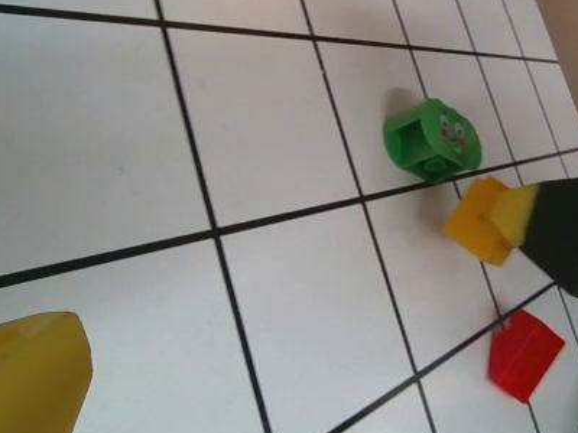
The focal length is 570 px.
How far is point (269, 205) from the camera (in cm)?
27.4
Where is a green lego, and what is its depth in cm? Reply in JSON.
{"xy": [432, 142], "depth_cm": 33.9}
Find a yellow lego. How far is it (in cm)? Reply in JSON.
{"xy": [497, 211], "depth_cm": 30.4}
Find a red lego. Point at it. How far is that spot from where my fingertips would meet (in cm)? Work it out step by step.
Where the fingertips would meet: at (370, 342), depth: about 9.4 cm
Red lego: at (526, 348), depth: about 35.0 cm
Forward = object depth - fingertip depth = 35.0 - 9.4 = 25.6 cm
Right of the fingertips: about 10.0 cm
Down from the fingertips: about 9.8 cm
Total distance = sqrt(forward^2 + right^2 + down^2) = sqrt(25.6^2 + 10.0^2 + 9.8^2) = 29.2 cm
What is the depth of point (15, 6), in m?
0.217
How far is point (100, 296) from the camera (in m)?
0.204
